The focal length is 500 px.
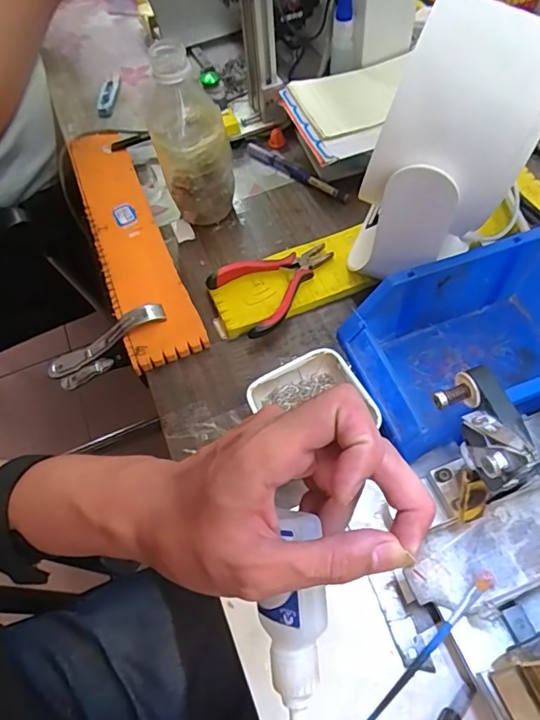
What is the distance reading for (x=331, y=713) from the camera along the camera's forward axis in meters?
0.31

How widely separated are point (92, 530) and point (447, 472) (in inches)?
9.08

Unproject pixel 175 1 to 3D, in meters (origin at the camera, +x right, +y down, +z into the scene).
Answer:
(-0.121, -0.459, 0.641)

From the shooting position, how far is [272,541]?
0.20 m

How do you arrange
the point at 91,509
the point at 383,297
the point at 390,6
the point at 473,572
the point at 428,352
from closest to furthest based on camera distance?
the point at 91,509, the point at 473,572, the point at 383,297, the point at 428,352, the point at 390,6

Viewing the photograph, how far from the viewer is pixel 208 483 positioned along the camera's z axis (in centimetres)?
20.0

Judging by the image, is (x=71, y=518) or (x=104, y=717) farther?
(x=104, y=717)

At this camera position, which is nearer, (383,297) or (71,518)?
(71,518)

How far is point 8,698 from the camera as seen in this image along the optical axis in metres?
0.36

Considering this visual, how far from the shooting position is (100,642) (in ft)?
1.40

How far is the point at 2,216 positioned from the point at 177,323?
1.158ft

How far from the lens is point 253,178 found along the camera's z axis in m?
0.57

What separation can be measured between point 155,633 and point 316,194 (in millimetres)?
456

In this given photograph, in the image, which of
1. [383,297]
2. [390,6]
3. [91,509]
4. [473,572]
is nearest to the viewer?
[91,509]

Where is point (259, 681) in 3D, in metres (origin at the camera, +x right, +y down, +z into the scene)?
(-0.007, 0.203, 0.316)

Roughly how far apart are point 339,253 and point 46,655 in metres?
0.44

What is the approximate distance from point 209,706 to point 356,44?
668 mm

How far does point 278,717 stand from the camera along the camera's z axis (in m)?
0.31

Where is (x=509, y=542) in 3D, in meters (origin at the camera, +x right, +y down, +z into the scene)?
(0.154, 0.118, 0.324)

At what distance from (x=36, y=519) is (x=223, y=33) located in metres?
0.67

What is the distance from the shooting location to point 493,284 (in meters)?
0.42

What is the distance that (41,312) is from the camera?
79.3cm
